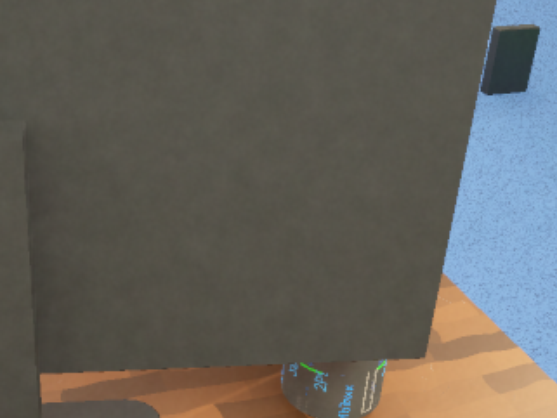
How far is the spot at (99, 78) located from the monitor at (151, 84)? Measure in cm.
2.7 centimeters
What's the depth of the spot at (375, 403) in this frame? Measure in cm.
69.7 centimeters
Estimate the camera's range to the spot at (361, 141). Measure in cm.
50.6 centimeters
What's the camera depth reading for the monitor at (151, 84)? Measure in cm.
46.5 centimeters
